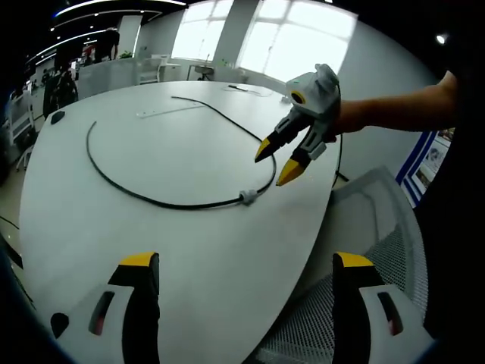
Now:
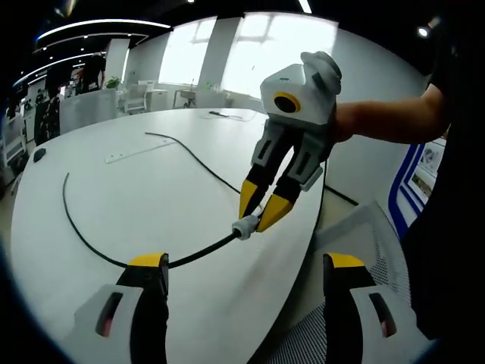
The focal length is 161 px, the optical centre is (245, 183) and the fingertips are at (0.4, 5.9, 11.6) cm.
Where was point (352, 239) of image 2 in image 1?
[367, 194]
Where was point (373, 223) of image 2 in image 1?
[385, 183]
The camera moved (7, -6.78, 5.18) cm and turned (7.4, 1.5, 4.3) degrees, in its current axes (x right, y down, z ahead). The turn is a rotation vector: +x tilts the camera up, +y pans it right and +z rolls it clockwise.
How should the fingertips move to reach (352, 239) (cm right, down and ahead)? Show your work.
Same point in image 1: (367, 194)
Lens distortion: too large to triangulate
Depth by eye ≈ 25.4 cm
Right of the camera ≈ 21.4 cm
Down from the camera ≈ 11.1 cm
From the fingertips = (right, down, depth) - fingertips = (21.4, 11.1, 25.4) - (0.4, 5.9, 11.6) = (21.0, 5.2, 13.8) cm
Would closing now pinch that exact spot? no
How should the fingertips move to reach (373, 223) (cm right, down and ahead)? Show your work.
Same point in image 1: (385, 183)
Lens distortion: too large to triangulate
Depth by eye ≈ 22.4 cm
Right of the camera ≈ 24.0 cm
Down from the camera ≈ 7.5 cm
From the fingertips = (right, down, depth) - fingertips = (24.0, 7.5, 22.4) - (0.4, 5.9, 11.6) = (23.6, 1.6, 10.8) cm
Would closing now pinch that exact spot? no
